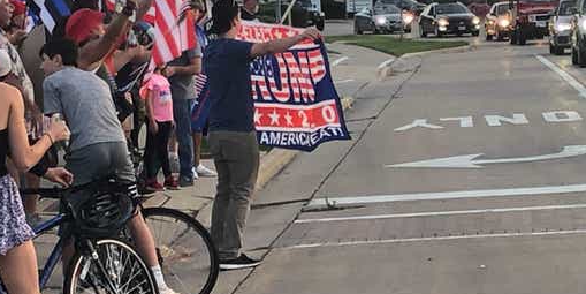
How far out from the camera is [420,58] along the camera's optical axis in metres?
36.9

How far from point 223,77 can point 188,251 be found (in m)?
1.54

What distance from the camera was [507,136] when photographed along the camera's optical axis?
15.9 meters

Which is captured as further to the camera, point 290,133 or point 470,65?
point 470,65

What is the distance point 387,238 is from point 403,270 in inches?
48.0

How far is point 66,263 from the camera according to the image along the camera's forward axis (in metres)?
6.81

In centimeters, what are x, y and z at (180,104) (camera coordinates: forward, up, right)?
(1235, 44, -116)

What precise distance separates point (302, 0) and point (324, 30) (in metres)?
6.40

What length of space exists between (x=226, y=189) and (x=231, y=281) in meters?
0.77

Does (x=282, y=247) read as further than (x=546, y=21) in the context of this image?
No

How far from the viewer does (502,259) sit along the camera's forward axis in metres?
8.59

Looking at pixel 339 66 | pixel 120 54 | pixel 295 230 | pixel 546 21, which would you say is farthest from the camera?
pixel 546 21

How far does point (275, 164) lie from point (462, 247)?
17.7ft

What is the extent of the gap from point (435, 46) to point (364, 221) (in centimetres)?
3126

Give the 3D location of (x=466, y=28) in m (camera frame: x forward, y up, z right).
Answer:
(52.46, 5.22, 7.65)

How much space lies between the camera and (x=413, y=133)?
16840mm

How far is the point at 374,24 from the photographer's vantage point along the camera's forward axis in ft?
192

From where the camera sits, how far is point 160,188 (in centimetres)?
1147

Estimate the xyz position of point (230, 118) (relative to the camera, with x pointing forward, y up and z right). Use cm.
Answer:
(872, 21, -45)

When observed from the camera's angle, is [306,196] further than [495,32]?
No

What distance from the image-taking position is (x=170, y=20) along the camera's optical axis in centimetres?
1127

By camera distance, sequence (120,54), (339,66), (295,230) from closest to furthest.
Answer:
(120,54)
(295,230)
(339,66)

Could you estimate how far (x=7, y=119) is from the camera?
18.4ft
